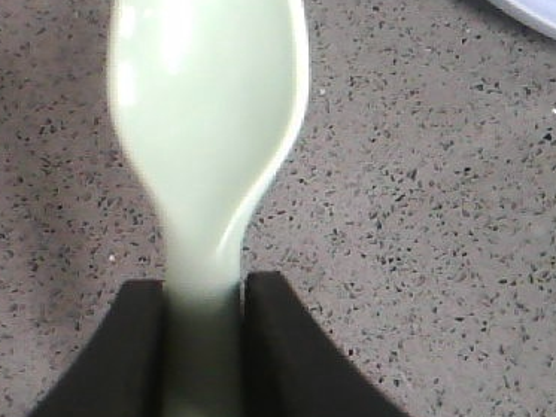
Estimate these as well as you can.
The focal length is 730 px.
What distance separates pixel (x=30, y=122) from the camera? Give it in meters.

0.273

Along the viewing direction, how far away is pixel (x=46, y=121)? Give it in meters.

0.274

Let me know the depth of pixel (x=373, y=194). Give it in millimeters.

284

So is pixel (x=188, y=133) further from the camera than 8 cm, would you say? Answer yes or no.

Yes

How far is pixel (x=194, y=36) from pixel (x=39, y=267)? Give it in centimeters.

16.7

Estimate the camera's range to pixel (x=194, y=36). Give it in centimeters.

11.8

